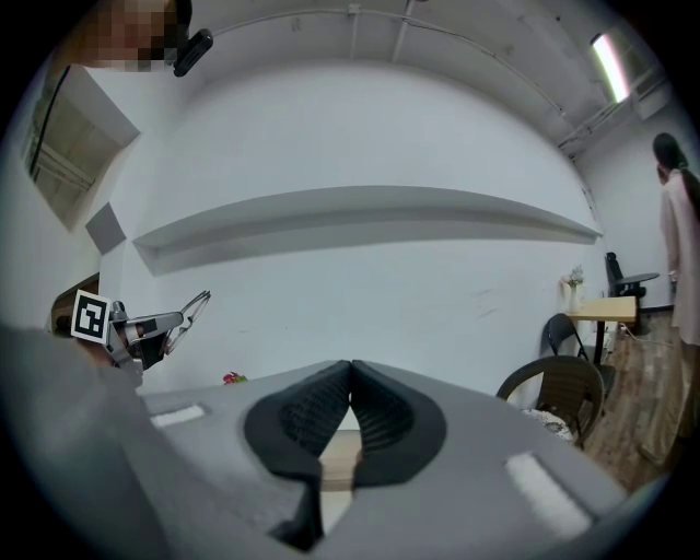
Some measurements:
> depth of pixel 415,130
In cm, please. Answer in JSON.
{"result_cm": 58.9}
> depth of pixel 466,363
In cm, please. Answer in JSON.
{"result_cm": 62.6}
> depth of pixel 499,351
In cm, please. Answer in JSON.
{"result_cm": 64.8}
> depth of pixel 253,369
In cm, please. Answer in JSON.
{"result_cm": 55.1}
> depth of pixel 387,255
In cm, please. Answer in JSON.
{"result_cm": 66.0}
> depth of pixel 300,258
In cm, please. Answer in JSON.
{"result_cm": 62.8}
